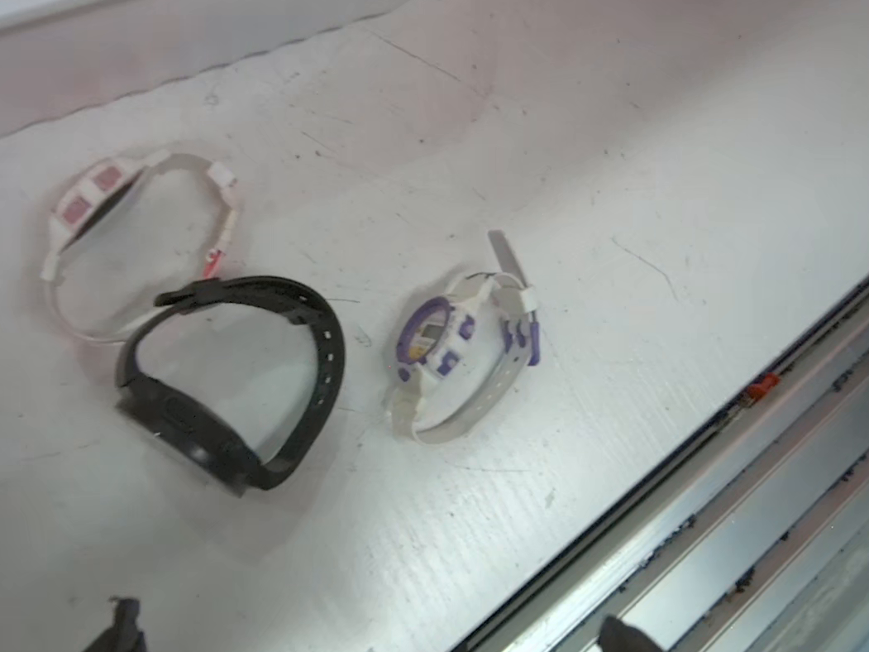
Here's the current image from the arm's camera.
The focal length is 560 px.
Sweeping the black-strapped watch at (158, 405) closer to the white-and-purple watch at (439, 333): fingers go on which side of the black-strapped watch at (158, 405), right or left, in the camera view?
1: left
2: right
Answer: 1
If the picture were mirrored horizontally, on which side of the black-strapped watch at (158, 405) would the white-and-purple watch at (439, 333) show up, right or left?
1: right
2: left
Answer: 2
